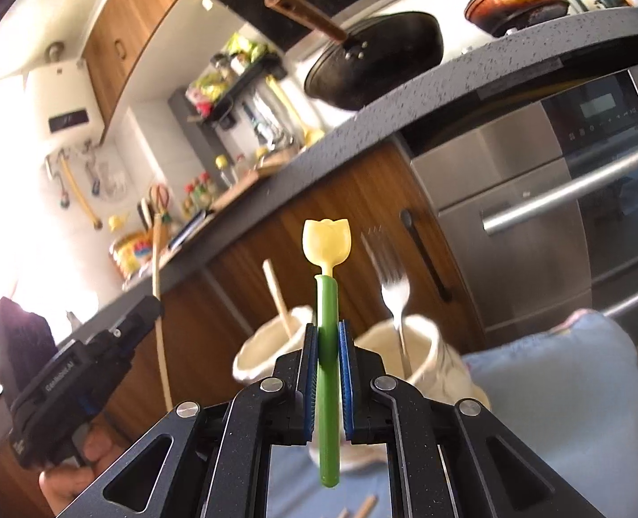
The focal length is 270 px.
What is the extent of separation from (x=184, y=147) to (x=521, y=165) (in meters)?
1.190

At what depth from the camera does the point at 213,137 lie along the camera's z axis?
1051 mm

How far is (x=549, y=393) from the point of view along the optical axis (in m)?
0.147

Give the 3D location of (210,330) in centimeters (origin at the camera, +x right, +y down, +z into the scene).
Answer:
(-23.3, 15.1, 54.3)

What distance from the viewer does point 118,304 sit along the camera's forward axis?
38.3 centimetres

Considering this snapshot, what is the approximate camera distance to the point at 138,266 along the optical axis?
2.619 feet

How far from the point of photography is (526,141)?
240 mm

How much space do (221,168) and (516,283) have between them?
2.943 feet

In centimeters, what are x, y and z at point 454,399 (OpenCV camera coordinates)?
(8.3, 8.7, 13.9)

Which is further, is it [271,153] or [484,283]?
[271,153]

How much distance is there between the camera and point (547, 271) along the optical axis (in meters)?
0.291

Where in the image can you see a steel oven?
(574, 193)

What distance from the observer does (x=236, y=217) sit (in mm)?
443

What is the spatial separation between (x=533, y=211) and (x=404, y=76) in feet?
1.216

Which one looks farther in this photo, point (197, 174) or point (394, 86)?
point (197, 174)

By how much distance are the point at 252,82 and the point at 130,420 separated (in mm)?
1081

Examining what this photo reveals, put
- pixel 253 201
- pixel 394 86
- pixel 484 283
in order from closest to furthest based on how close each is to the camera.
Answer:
pixel 484 283 < pixel 253 201 < pixel 394 86

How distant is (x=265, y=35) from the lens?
680 mm

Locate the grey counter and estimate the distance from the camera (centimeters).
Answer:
(419, 99), 25.6 centimeters
